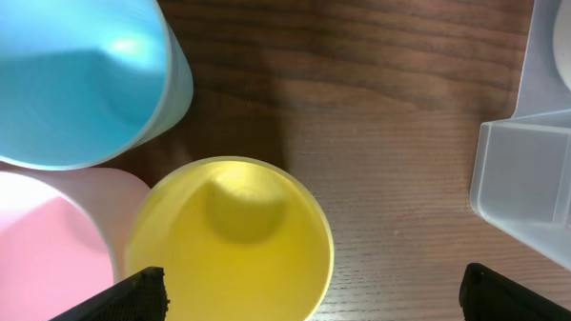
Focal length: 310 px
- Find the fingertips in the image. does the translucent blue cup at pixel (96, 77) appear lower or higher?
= Higher.
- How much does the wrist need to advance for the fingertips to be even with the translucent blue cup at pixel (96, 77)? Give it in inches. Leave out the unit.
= 4.1
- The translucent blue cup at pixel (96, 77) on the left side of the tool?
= Yes.
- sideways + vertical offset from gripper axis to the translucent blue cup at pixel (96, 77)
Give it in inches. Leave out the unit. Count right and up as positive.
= -4.6, 1.7
